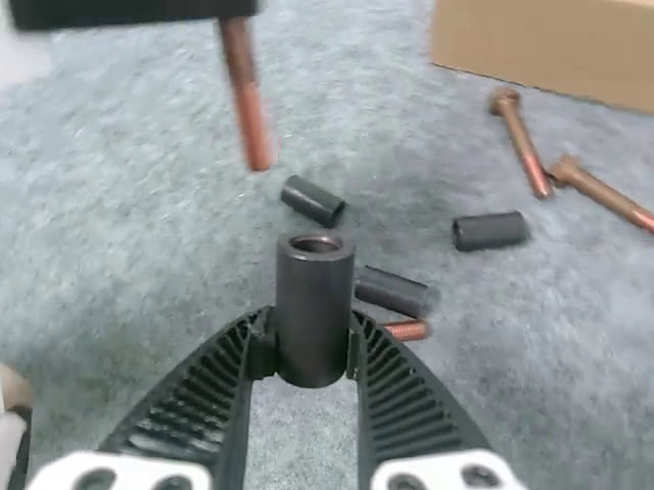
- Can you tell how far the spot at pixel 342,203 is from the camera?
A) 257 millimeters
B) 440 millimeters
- A
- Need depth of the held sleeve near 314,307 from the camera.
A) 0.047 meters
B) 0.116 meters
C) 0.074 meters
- B
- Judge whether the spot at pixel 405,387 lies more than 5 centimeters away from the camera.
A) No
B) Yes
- B
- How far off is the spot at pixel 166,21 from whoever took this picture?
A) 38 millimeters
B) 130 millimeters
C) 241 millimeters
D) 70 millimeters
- B
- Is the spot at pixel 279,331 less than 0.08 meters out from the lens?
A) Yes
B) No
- B
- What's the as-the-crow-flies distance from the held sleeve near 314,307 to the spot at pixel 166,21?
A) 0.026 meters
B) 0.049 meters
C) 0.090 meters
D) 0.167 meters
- C
